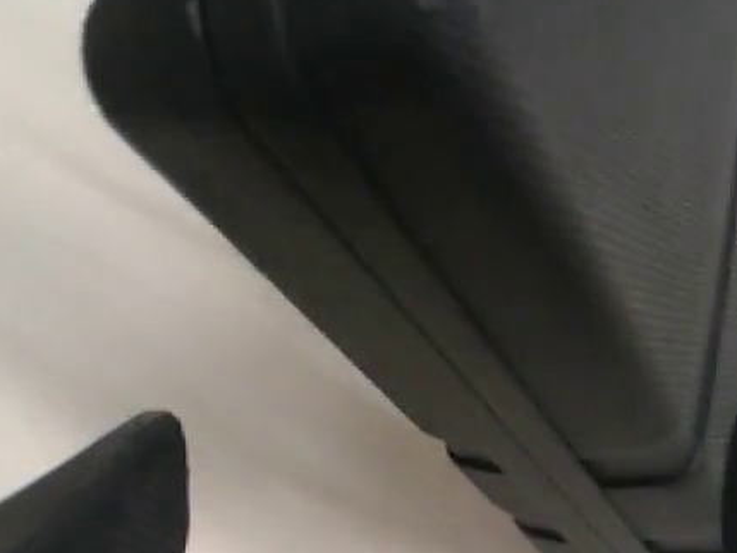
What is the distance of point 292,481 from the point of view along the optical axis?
27.2 centimetres

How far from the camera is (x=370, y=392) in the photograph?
11.32 inches

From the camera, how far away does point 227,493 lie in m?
0.271

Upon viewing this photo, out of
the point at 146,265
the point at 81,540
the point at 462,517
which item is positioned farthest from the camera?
the point at 146,265

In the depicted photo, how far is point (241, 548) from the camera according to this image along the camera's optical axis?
0.860 ft

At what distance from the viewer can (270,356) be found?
29.4 centimetres

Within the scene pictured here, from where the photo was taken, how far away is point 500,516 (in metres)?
0.266

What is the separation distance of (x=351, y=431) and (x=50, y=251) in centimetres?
12.8

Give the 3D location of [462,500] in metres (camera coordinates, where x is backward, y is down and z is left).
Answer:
(-0.269, 0.071, -0.030)

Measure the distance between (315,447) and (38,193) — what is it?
14.5cm

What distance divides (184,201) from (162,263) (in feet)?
0.092

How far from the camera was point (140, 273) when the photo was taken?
1.017ft

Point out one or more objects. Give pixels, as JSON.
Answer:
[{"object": "case", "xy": [536, 155]}]

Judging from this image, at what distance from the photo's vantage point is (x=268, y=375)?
0.954 feet

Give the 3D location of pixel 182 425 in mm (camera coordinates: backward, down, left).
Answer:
(-282, 48, 60)

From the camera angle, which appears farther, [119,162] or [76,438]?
[119,162]

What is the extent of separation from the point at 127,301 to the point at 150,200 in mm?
43

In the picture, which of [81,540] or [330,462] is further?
[330,462]
